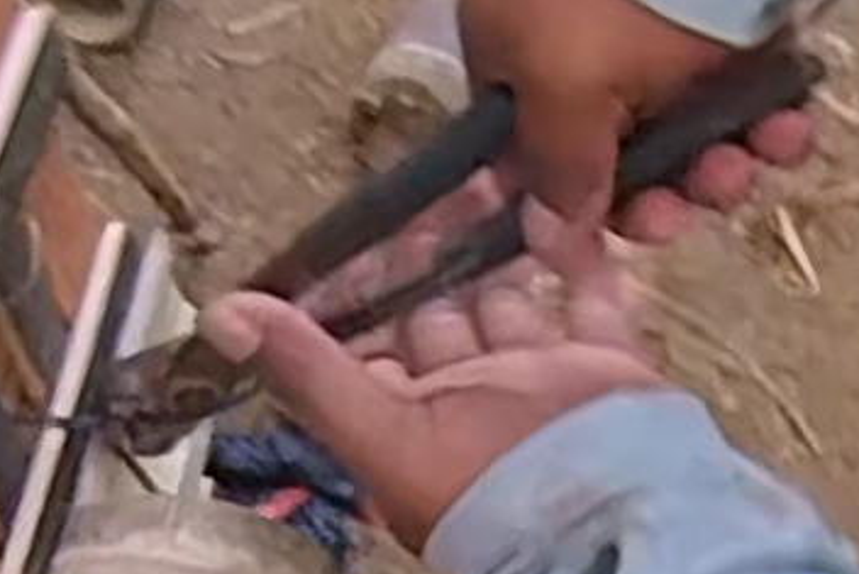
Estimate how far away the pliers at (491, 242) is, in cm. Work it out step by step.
Edge pixels: (104, 399), (791, 39)
Real size across the line of sight ≈ 20.7 cm
Apparent size = √((791 − 104)² + (399 − 39)²) = 776 px
Focal length ≈ 1660 px
Depth = focal length × real size ÷ apparent size = 1660 × 20.7 ÷ 776 = 44.3 cm
